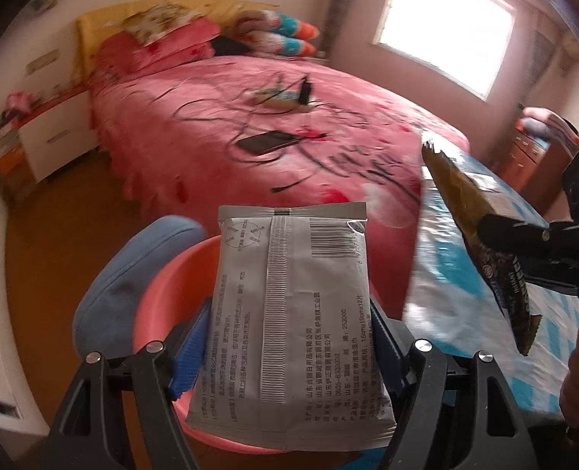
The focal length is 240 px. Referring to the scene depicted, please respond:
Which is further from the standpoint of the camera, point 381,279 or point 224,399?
point 381,279

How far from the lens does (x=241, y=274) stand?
4.33 inches

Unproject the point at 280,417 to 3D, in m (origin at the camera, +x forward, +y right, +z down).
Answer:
(0.070, -0.004, 0.071)

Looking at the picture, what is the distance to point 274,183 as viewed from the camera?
1.146 ft

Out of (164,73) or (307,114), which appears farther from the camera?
(164,73)

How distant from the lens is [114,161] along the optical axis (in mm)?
679

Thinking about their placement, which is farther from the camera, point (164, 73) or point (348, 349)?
point (164, 73)

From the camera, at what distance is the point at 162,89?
2.084ft

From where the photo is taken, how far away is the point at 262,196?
34.3 centimetres

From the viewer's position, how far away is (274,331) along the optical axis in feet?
0.304

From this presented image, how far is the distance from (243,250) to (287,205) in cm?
21.6

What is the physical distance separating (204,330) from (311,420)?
5.9cm

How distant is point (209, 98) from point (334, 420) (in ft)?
2.504

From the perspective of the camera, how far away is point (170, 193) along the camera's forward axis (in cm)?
45.8

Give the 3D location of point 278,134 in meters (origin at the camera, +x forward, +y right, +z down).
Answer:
(0.484, -0.024, -0.222)

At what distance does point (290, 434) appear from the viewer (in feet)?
0.216

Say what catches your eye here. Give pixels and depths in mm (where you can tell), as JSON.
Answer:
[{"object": "blue cushion", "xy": [117, 287], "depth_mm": 207}, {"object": "pink basin", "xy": [159, 291], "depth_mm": 176}, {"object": "phone", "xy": [266, 142], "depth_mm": 442}, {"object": "sachet", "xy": [457, 192], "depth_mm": 93}, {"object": "silver packet", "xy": [293, 279], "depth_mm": 107}, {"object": "white nightstand", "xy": [52, 135]}]

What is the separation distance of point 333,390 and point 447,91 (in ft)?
9.496
